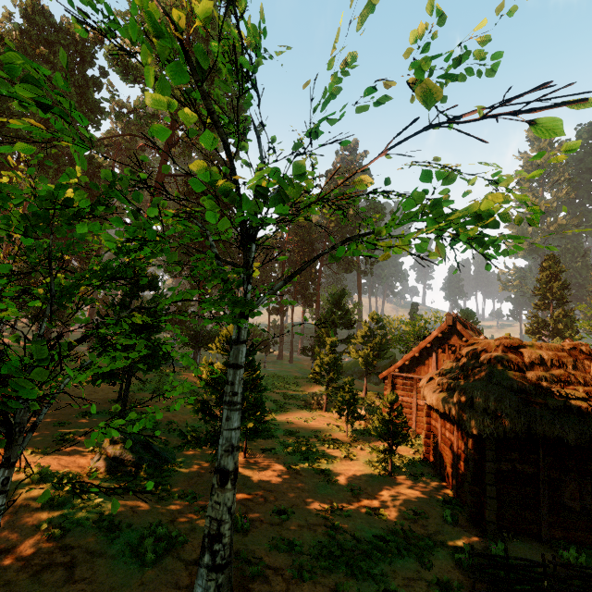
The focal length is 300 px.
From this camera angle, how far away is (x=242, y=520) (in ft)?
29.3

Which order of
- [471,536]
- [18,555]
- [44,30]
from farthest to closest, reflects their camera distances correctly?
[44,30], [471,536], [18,555]

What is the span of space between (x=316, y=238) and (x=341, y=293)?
29838mm

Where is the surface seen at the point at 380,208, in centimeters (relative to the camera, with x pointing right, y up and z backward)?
(1855, 1916, -6488)

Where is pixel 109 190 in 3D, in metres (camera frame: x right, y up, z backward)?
(-3.35, 1.90, -5.31)

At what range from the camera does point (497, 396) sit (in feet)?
33.4

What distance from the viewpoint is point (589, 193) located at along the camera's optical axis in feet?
243

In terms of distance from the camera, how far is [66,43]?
1287 inches

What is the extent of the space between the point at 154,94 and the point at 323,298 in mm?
63318

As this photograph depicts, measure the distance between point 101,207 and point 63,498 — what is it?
8.10 m

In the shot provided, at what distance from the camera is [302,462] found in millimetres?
14062

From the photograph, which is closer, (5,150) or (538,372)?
(5,150)

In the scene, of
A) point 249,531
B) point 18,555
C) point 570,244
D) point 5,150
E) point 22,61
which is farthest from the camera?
point 570,244

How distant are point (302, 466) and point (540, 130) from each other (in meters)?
14.6

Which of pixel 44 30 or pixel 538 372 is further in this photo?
pixel 44 30

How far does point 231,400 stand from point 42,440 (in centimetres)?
1254

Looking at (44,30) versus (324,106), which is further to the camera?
(44,30)

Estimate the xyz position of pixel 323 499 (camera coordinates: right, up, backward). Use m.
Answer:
(1.03, -7.74, -11.23)

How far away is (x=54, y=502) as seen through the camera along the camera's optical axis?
788cm

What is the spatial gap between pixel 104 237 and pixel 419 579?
445 inches

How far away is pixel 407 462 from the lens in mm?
15180

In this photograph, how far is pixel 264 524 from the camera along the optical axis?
9.22 metres

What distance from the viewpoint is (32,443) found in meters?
12.8
